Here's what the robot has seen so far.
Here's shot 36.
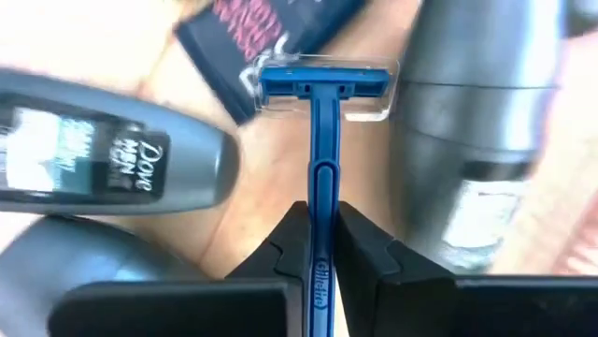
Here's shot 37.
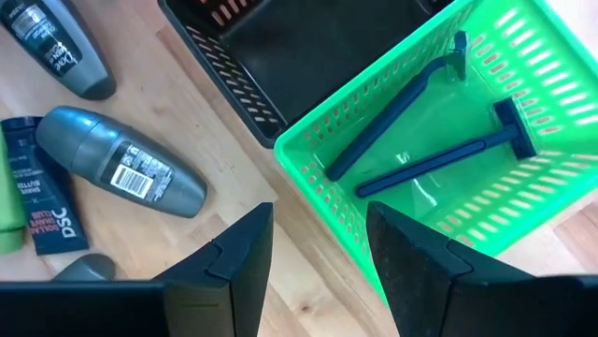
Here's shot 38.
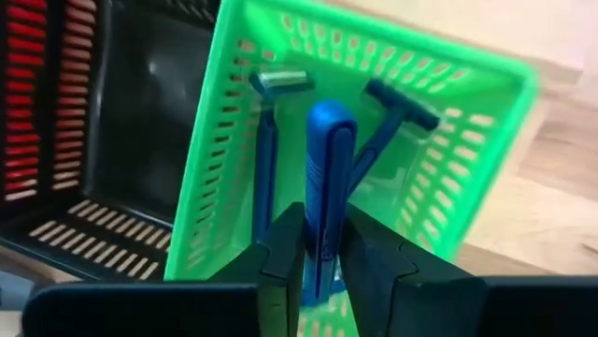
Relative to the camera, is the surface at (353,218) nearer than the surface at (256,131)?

yes

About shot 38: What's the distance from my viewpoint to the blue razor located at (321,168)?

Close to 7.2 centimeters.

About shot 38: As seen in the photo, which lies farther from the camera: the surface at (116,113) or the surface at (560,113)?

Farther: the surface at (116,113)

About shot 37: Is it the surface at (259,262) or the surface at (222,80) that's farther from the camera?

That's the surface at (222,80).

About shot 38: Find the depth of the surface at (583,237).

16.2 centimeters, roughly.

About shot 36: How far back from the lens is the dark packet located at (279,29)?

It's 10.5 centimeters away.

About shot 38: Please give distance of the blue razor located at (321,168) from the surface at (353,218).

Best guess: 2.6 centimeters.

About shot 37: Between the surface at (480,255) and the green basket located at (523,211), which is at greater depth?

the green basket located at (523,211)

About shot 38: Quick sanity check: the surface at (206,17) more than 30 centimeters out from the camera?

no

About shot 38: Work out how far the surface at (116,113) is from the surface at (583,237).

My estimate is 27.9 centimeters.

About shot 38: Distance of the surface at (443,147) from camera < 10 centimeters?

no

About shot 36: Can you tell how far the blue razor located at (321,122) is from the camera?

The blue razor located at (321,122) sits about 9.9 centimeters away.

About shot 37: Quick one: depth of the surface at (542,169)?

Somewhere near 17.8 centimeters.

